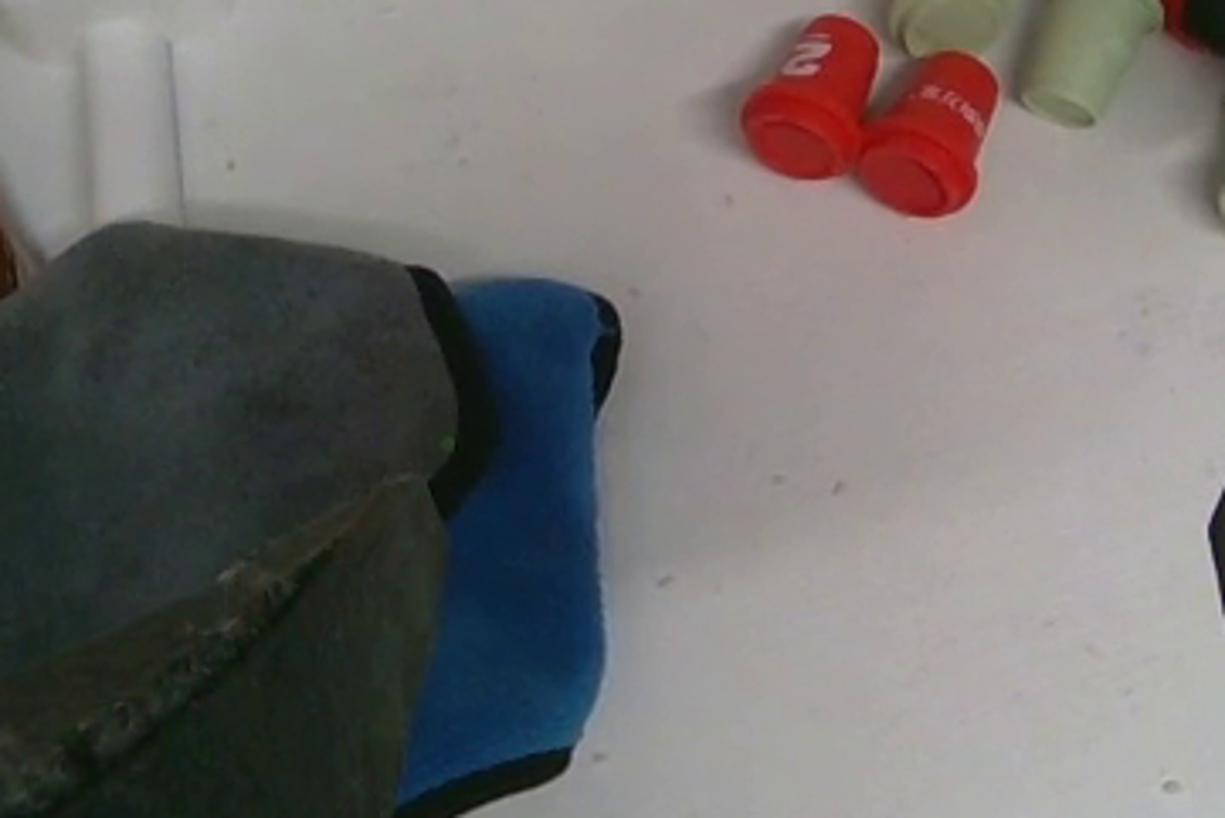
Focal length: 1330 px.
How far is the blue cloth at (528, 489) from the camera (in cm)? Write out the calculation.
Actual span ≈ 13.4 cm
Opposite edges: (492, 800), (553, 284)
Span in the image = √((553 − 492)² + (800 − 284)²) = 520 px
Depth = focal length × actual span ÷ span in the image = 1330 × 13.4 ÷ 520 = 34.3 cm
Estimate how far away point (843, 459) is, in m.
0.373
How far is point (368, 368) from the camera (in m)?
0.338
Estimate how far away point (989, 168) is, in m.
0.403
